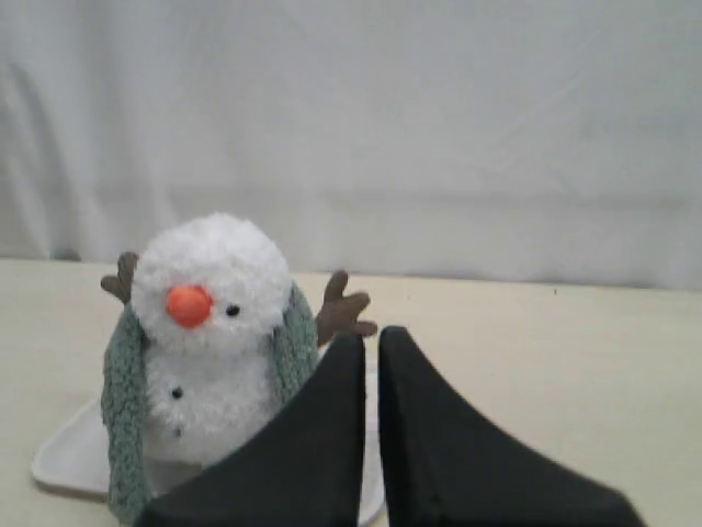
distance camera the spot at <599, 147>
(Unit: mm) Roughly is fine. 644
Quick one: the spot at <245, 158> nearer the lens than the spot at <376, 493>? No
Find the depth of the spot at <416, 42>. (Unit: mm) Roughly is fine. 630
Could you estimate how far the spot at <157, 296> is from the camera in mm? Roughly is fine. 347
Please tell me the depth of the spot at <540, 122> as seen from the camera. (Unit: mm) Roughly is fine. 644
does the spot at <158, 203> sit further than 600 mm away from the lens Yes
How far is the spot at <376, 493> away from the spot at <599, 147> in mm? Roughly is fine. 477
